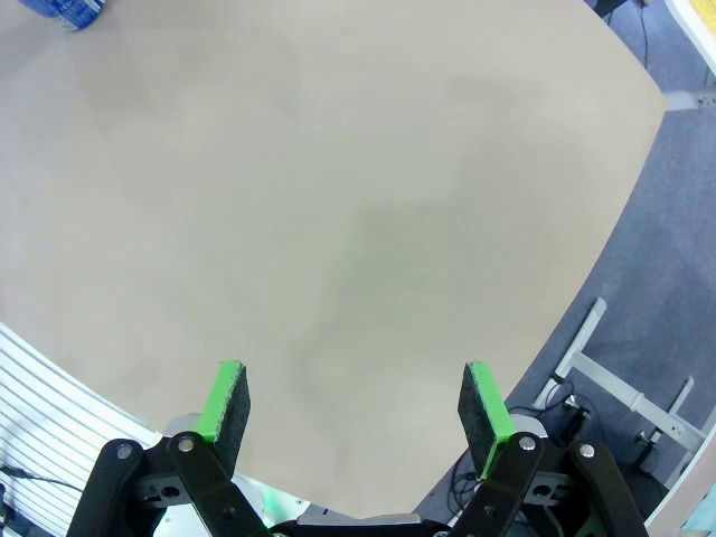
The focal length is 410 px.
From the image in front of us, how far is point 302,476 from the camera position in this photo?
364 millimetres

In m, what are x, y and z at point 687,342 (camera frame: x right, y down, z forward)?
(1.640, 0.327, 1.528)

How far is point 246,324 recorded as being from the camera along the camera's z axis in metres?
0.323

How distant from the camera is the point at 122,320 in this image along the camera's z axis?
0.306 metres

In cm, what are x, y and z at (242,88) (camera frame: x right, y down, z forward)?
(-9.1, -14.6, 28.3)

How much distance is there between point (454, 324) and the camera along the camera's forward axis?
0.351 metres

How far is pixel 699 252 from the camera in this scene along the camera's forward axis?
1.434 metres

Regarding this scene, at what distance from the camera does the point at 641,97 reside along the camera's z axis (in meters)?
0.336

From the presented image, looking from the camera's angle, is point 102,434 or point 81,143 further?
point 102,434

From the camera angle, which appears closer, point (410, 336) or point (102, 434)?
point (410, 336)

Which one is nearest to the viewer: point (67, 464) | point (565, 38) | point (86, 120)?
point (86, 120)

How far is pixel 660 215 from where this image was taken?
135.4cm

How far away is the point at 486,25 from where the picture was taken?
29.7 cm

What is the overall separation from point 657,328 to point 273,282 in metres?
1.831

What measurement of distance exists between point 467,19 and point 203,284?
31.8 centimetres

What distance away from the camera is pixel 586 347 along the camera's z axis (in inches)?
55.42

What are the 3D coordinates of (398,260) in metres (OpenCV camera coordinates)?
(0.033, -0.014, 0.331)

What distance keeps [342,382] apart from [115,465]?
276 millimetres

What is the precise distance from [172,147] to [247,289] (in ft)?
0.425

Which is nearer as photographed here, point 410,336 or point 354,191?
point 354,191

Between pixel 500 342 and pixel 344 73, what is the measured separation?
275 millimetres

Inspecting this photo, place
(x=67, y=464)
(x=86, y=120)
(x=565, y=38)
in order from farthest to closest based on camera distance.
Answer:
(x=67, y=464)
(x=565, y=38)
(x=86, y=120)

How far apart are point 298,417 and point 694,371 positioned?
225.6cm
